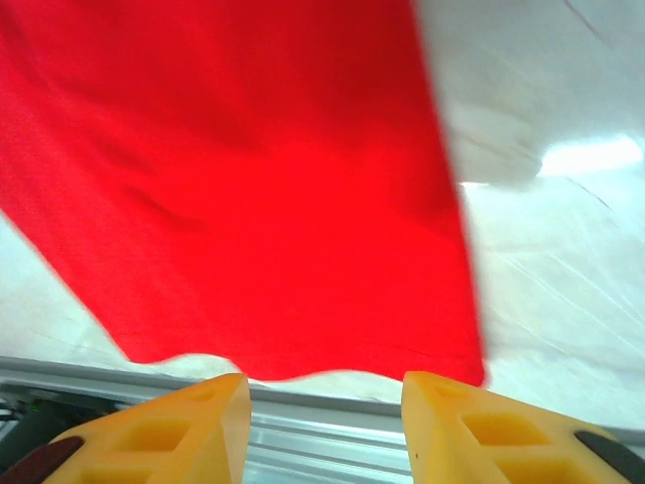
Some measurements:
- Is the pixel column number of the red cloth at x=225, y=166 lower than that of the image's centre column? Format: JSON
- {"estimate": "yes"}
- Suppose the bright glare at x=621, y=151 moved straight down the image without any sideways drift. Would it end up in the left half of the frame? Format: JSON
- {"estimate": "no"}
